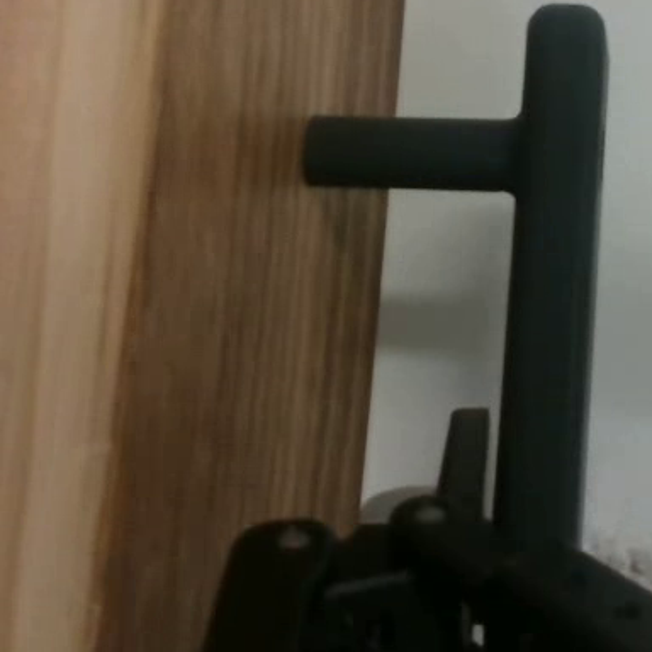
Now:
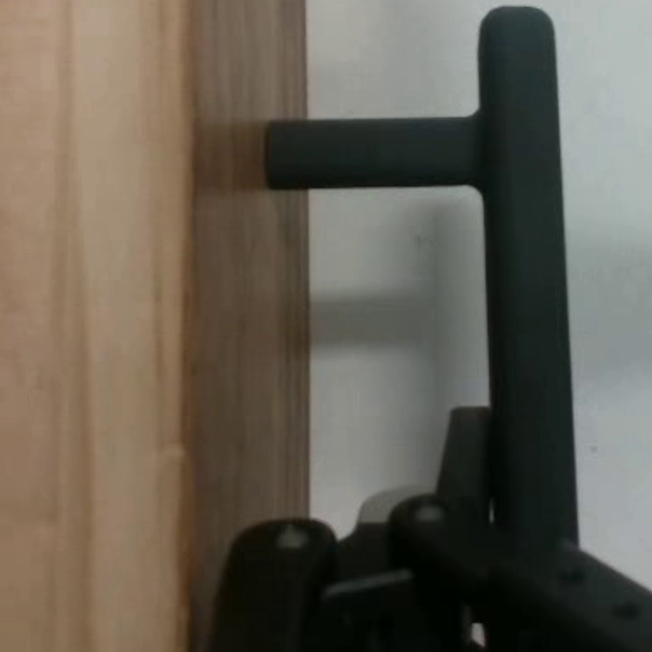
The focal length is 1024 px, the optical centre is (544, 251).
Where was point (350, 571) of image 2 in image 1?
on the gripper
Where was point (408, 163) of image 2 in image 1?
moved
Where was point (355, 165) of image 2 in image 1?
moved
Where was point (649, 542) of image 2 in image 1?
out of view
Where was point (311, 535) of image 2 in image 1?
on the gripper
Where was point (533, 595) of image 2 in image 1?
on the gripper
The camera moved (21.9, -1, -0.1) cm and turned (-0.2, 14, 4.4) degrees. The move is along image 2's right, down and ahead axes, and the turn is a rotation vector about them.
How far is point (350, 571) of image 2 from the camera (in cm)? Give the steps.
Match in image 1: it moves with the camera, so can't triangulate
Depth by eye: about 12.7 cm
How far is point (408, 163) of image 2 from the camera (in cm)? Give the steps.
Match in image 1: it moved, so can't triangulate
Depth by eye: about 17.2 cm
